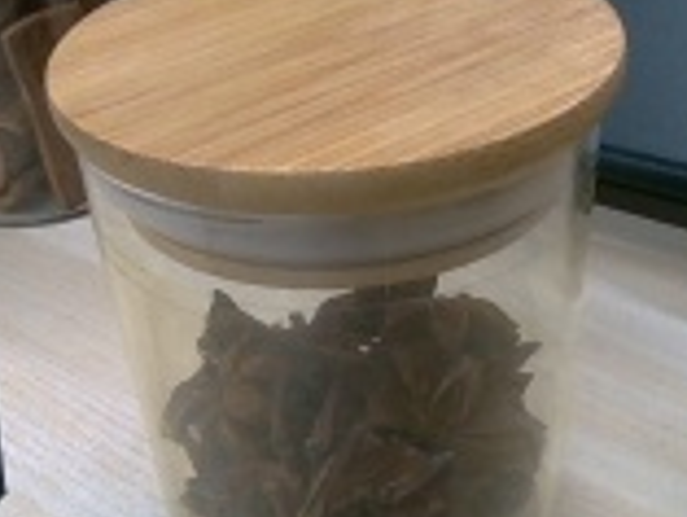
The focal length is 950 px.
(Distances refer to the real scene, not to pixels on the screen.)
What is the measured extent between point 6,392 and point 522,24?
13.2 cm

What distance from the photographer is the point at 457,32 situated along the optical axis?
0.364 feet

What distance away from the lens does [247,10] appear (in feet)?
0.40

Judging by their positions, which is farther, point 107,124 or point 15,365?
point 15,365

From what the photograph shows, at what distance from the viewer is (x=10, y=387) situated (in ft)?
0.64

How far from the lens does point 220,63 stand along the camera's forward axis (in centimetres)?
10.8

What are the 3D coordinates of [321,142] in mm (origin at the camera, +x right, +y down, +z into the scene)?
(-2, -11, 92)

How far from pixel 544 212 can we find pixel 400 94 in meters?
0.02

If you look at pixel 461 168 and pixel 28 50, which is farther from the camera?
pixel 28 50

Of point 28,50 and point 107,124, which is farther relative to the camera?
point 28,50

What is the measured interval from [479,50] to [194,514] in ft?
0.25

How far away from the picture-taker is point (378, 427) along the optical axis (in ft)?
0.37

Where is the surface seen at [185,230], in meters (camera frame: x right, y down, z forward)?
(-0.016, -0.003, 0.098)

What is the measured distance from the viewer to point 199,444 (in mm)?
122

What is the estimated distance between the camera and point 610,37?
0.352 feet

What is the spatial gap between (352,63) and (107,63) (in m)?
0.03

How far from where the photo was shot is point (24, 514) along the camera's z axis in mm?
167

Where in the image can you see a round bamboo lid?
(339, 72)
